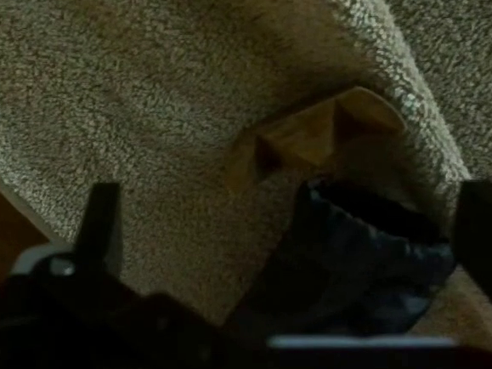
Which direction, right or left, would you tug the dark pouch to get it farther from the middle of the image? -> Right
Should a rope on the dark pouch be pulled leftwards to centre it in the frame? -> Yes
